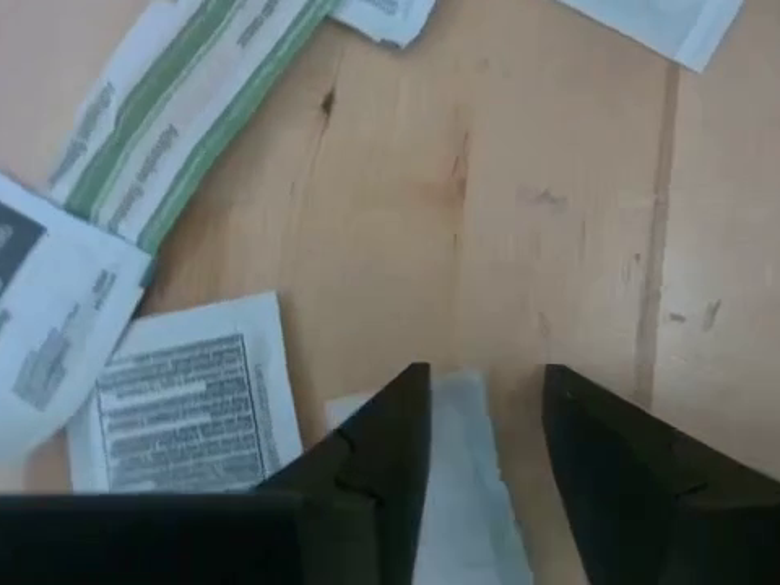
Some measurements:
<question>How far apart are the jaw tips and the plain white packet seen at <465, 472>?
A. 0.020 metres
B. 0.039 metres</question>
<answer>A</answer>
